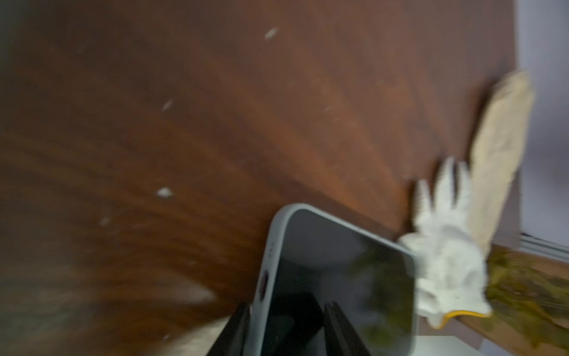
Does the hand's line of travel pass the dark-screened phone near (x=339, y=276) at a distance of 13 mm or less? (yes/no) no
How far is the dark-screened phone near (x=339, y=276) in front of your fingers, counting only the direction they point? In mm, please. ~12 mm
